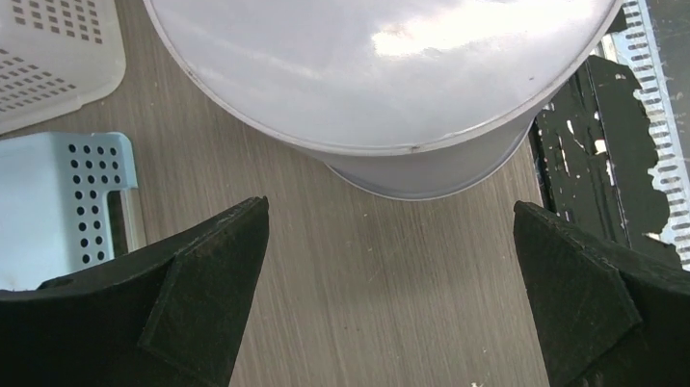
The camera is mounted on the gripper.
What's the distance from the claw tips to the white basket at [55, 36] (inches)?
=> 16.7 in from the fingertips.
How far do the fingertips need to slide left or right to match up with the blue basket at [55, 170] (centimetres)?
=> Around 29.6 cm left.
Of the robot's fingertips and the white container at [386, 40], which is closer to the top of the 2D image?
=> The white container at [386, 40] is closer to the top edge than the robot's fingertips.
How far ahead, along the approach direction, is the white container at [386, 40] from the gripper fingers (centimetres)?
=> Estimated 4.7 cm.
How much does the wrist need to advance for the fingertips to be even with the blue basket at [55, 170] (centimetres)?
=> Approximately 14.1 cm.
